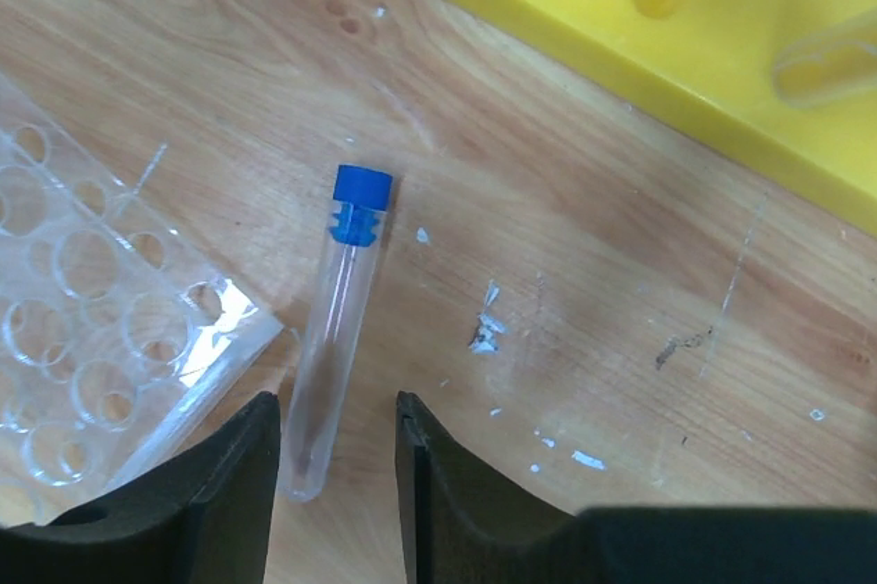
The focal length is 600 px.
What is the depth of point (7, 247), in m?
0.154
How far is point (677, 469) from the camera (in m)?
0.148
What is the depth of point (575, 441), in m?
0.149
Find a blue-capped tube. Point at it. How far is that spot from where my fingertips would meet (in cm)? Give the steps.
Where the fingertips would meet: pixel (337, 408), depth ≈ 14.9 cm
Blue-capped tube: pixel (333, 326), depth ≈ 15.0 cm
Ahead = object depth - fingertip depth = 15.0 - 14.9 = 0.1 cm
Right of the fingertips ≈ -0.1 cm
Down from the fingertips ≈ -2.0 cm
Distance = √(ahead² + right² + down²) = √(0.1² + (-0.1)² + (-2.0)²) = 2.0 cm
